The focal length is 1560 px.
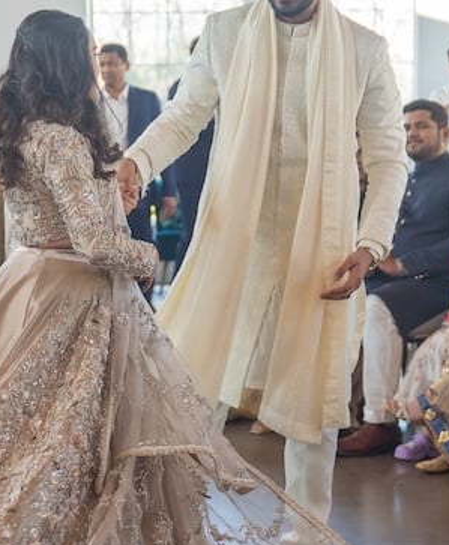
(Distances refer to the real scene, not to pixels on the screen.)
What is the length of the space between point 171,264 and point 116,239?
21.7 ft

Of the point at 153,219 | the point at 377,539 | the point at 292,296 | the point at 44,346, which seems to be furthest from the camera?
the point at 153,219

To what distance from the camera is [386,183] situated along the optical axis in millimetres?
3934

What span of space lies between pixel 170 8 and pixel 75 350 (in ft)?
30.8

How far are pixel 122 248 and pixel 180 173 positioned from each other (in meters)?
4.27

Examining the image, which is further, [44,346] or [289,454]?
[289,454]

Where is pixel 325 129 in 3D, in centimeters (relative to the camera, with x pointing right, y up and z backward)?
(25, 35, -389)

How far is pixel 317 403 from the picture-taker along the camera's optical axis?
3.87 metres

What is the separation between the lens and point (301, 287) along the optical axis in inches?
154

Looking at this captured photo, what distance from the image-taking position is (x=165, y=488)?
3245 mm

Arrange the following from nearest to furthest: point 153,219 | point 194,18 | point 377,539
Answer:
point 377,539 < point 153,219 < point 194,18

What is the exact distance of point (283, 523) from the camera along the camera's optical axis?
11.1 feet

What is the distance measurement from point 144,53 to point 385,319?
21.8 ft

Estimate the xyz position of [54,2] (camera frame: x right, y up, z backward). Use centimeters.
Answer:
(-133, 213, -1218)

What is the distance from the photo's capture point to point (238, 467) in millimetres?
3347

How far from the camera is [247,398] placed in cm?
412

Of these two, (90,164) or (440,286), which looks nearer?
(90,164)

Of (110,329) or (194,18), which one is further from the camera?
(194,18)

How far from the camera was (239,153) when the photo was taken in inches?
154

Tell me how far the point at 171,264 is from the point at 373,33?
5.87 metres

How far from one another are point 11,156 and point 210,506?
851mm

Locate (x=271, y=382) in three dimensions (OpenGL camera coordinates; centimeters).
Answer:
(11, -27, -390)

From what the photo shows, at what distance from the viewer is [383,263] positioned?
6276 millimetres
